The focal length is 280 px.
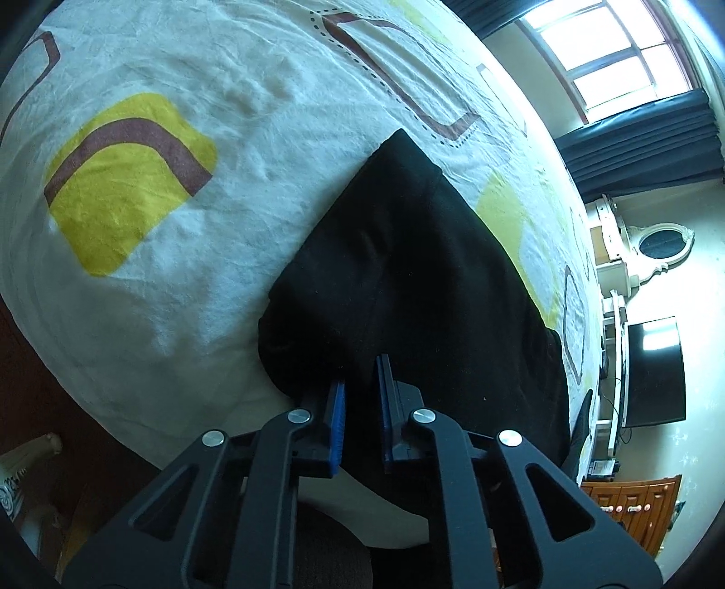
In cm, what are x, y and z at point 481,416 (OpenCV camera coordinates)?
(8.1, 8.4, 16.4)

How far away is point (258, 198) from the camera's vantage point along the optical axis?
0.114m

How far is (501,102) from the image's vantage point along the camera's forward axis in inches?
19.40

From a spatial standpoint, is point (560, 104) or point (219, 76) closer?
point (219, 76)

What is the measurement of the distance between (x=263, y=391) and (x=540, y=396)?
289 mm

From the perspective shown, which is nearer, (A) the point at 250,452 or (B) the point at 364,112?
(A) the point at 250,452

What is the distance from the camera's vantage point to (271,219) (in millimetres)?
117

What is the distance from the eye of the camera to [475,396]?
0.160m

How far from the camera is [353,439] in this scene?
109mm

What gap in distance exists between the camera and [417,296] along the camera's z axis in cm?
14.4

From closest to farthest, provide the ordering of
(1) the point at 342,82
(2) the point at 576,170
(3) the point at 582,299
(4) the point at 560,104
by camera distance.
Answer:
(1) the point at 342,82, (3) the point at 582,299, (4) the point at 560,104, (2) the point at 576,170

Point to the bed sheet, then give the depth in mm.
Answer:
(181, 249), 91 mm

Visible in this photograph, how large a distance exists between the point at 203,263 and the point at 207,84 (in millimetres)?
107

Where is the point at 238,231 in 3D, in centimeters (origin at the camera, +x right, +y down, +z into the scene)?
(-5.2, -2.6, 10.7)

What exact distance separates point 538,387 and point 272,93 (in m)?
0.351

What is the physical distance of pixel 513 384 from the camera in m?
0.199

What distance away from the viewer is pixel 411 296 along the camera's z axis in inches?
5.60

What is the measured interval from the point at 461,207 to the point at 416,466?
0.164m

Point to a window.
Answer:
(611, 50)
